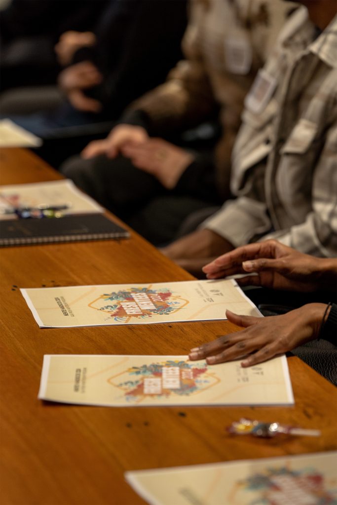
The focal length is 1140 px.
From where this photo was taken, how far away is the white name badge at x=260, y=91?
213.5 cm
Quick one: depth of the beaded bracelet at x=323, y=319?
146.3 cm
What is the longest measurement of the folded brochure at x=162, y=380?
28.1 cm
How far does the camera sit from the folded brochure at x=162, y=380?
129.2 cm
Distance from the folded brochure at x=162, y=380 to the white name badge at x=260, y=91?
97.0 cm
